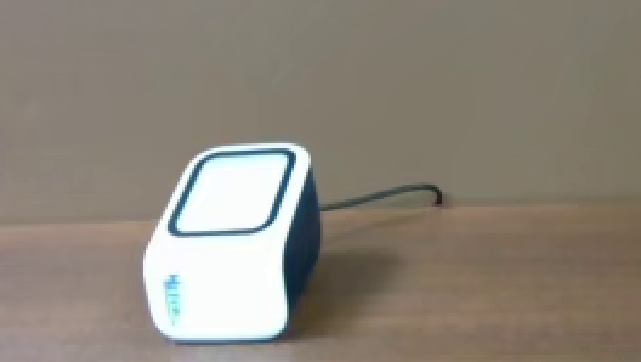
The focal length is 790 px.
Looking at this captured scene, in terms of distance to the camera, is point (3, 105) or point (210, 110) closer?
point (210, 110)

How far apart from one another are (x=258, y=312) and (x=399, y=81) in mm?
222

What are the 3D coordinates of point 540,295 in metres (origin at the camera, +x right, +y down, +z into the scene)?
(0.139, 0.072, 0.482)

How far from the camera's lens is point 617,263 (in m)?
0.50

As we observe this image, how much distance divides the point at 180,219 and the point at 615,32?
327mm

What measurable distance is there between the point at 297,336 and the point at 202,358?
2.24 inches

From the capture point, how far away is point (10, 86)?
72.0cm

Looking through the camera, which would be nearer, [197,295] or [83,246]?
[197,295]

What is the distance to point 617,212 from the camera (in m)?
0.57

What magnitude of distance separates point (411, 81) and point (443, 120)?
0.127 feet

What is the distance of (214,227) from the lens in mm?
508

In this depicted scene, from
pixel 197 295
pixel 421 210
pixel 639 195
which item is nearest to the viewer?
pixel 197 295

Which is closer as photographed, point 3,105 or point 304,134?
point 304,134

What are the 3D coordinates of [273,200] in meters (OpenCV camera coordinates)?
(-0.027, 0.013, 0.516)

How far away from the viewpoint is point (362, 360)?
456 mm

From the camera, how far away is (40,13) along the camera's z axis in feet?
2.24

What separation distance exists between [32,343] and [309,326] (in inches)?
7.28

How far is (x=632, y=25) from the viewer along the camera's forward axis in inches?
21.34

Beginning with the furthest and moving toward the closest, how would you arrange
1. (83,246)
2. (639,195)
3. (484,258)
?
(83,246)
(639,195)
(484,258)

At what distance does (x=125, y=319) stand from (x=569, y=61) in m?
0.36

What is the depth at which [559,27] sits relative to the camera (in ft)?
1.83

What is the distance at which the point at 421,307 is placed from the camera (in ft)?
1.64

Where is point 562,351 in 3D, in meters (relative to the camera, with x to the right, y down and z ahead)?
(0.134, 0.095, 0.421)
